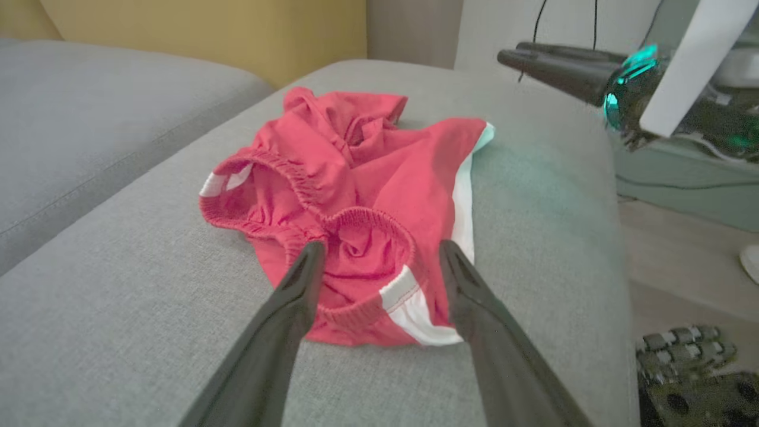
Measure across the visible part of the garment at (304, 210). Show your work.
Actual size ≈ 20.2 cm
Edges: (200, 194), (472, 236)
Size in the image = √((472 - 200)² + (236 - 194)²) = 275 px
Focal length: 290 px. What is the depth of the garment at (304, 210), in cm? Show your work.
Depth = focal length · actual size / size in the image = 290 · 20.2 / 275 = 21.3 cm
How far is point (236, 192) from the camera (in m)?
0.218
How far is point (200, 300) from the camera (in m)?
0.193
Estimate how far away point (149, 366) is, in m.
0.166
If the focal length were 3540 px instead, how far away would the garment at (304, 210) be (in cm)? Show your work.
Depth = focal length · actual size / size in the image = 3540 · 20.2 / 275 = 260.0 cm
